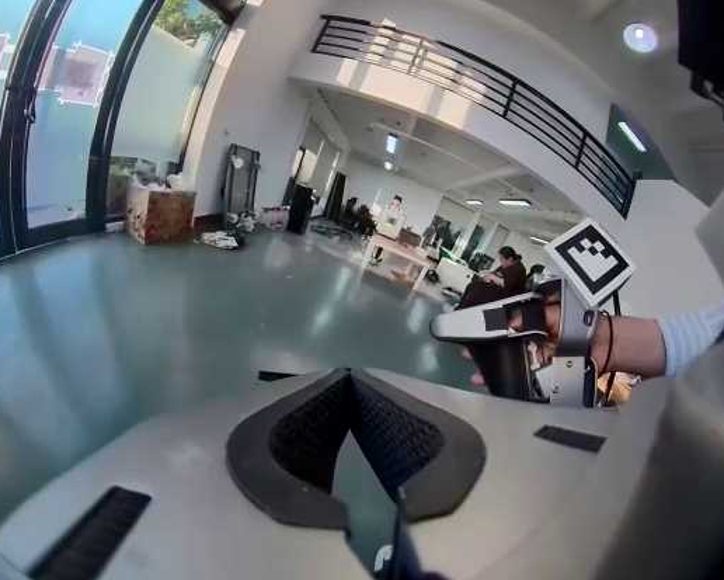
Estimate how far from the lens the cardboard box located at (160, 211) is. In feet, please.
about 4.4ft
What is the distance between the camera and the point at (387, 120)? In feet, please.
about 10.9ft
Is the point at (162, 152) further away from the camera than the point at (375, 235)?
no
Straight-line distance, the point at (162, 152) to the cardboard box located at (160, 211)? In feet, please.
about 2.6ft
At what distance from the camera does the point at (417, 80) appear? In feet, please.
about 6.6ft
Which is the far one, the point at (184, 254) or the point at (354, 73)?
the point at (354, 73)
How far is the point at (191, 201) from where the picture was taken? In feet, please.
about 5.5ft
